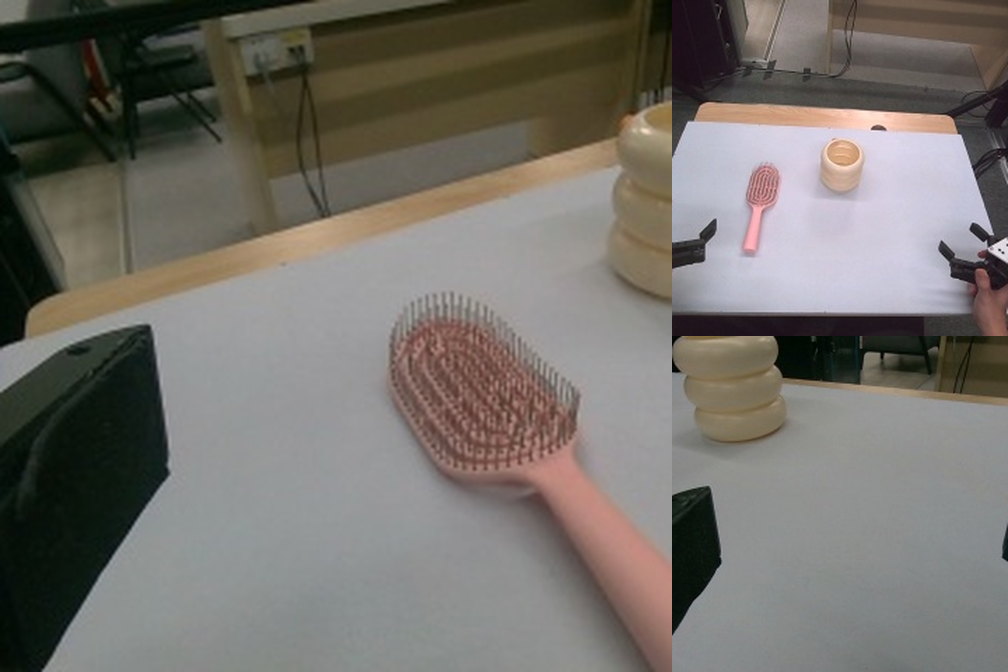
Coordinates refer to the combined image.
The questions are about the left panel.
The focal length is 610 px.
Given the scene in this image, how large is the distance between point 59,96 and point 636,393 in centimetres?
333.3

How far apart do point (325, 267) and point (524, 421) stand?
0.221m

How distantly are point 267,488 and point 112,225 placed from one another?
2403mm

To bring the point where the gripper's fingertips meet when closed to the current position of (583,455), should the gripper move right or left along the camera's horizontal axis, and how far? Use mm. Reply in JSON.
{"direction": "right", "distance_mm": 95}

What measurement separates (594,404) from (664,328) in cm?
8.0

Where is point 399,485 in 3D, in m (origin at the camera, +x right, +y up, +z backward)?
(0.030, -0.070, -0.282)

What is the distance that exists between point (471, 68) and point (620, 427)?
1.522 m

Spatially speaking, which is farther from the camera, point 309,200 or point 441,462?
point 309,200

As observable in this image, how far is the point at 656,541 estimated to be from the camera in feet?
0.766

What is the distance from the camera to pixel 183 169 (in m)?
2.884

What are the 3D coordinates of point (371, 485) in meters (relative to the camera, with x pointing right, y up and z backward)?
(0.017, -0.070, -0.285)

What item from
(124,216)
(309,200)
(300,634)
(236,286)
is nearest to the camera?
(300,634)

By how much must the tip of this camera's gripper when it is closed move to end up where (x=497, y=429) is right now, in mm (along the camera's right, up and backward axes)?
(55, -43, -173)

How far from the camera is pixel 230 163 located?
9.329ft

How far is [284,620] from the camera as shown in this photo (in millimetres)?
238

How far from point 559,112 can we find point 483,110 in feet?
0.794

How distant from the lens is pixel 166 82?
10.422 feet

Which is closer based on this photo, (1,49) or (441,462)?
(441,462)

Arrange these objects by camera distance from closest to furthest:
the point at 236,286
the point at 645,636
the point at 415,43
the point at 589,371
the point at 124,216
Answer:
the point at 645,636 < the point at 589,371 < the point at 236,286 < the point at 415,43 < the point at 124,216

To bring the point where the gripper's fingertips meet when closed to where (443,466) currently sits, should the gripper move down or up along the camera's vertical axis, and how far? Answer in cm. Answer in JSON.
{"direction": "down", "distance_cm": 5.8}

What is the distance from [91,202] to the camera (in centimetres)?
275.0

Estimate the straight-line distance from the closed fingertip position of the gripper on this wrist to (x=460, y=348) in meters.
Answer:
0.234

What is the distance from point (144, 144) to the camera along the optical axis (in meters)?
3.324

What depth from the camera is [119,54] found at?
10.378 feet

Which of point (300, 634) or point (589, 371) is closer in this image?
point (300, 634)

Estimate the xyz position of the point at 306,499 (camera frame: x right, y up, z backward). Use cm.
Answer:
(-1.3, -7.6, -28.5)

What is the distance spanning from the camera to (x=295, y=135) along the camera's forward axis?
159.6cm
